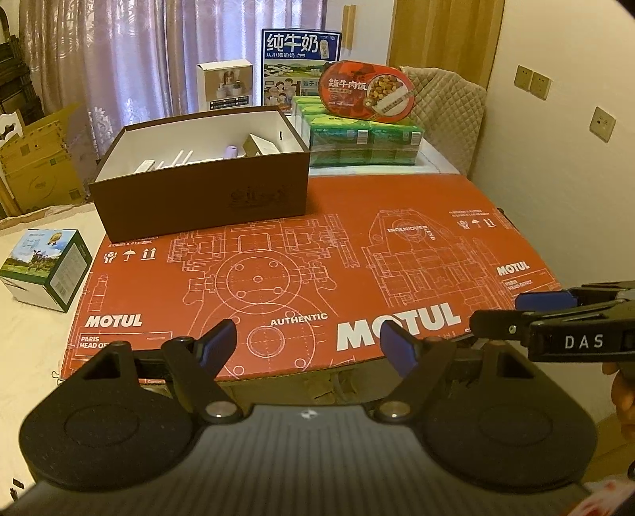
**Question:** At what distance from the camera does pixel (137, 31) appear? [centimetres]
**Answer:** ~109cm.

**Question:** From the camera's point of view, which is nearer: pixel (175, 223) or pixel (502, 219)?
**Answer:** Pixel (175, 223).

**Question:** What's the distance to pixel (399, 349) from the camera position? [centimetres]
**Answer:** ~11cm.

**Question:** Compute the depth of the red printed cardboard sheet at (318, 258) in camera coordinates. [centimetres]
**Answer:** ~43cm.

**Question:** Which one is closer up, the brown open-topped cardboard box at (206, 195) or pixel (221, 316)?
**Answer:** Pixel (221, 316).

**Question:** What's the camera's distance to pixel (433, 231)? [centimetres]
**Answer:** ~49cm.

